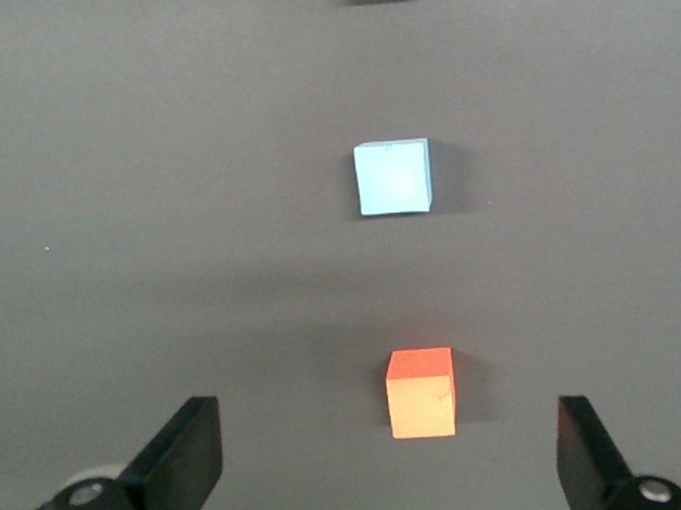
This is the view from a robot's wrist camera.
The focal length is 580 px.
* **the orange block at x=420, y=378 - width (centimetres):** 6.4
* **the blue block at x=393, y=174 camera distance (centimetres):** 49.2
* **the orange block at x=420, y=378 depth (from camera) (centimetres):** 54.4
* **width (the blue block at x=393, y=174) (centimetres):** 6.2
* **range the blue block at x=393, y=174 to the orange block at x=420, y=378 (centimetres):** 19.8
